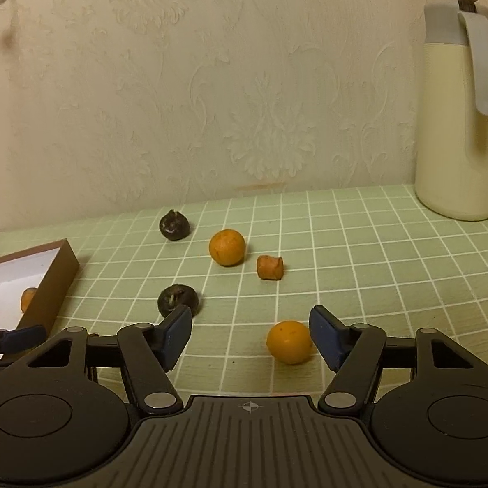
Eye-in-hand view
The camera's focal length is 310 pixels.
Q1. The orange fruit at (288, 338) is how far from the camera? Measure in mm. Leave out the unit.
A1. 209

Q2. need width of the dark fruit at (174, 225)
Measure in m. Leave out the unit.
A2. 0.040

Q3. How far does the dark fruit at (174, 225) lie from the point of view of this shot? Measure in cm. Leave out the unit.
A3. 39.1

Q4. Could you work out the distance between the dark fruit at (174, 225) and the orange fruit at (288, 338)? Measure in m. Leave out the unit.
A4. 0.238

